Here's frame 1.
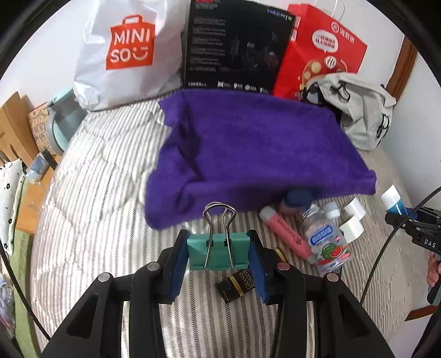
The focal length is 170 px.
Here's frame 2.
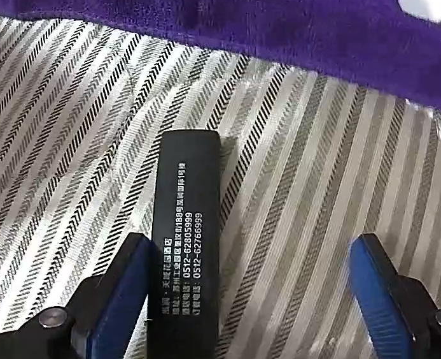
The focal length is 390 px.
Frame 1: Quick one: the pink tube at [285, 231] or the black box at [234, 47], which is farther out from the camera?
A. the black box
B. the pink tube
A
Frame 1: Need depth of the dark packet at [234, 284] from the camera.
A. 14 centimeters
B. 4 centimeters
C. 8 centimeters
A
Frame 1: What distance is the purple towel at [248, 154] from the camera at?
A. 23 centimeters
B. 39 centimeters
A
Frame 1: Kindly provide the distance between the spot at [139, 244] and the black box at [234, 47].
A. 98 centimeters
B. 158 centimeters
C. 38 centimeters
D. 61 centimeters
C
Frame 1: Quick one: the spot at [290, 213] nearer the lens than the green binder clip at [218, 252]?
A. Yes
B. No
B
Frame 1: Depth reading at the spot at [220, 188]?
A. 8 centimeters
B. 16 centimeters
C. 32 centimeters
B
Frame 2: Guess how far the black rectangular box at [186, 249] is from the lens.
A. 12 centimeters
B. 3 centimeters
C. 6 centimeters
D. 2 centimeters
A
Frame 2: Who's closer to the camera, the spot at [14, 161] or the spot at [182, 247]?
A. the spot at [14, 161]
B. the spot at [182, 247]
B
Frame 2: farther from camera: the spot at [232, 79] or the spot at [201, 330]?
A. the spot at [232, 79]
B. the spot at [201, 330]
A
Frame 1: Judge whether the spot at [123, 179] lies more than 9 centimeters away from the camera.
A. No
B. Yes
B
